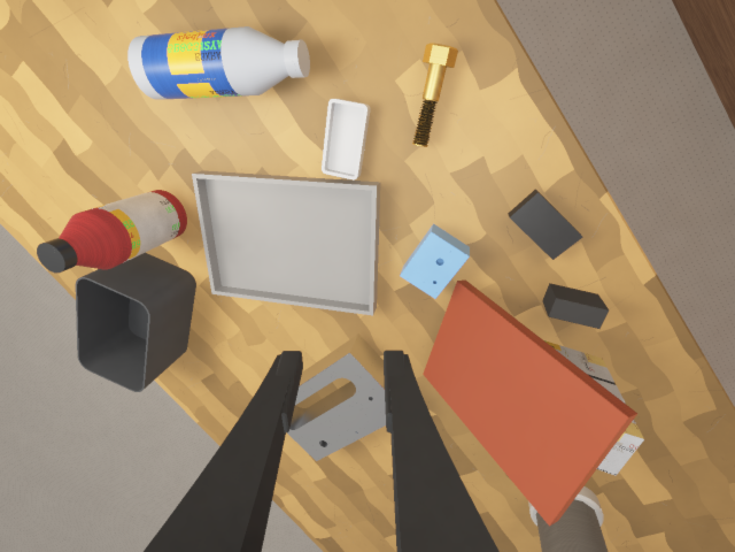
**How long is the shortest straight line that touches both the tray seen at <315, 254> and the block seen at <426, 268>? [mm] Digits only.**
30

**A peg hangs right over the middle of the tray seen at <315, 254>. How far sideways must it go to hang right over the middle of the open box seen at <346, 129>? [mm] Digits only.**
137

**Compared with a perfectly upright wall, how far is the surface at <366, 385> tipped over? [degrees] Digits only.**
90

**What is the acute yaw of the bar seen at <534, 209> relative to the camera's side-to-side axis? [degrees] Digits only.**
40

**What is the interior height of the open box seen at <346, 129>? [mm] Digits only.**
10

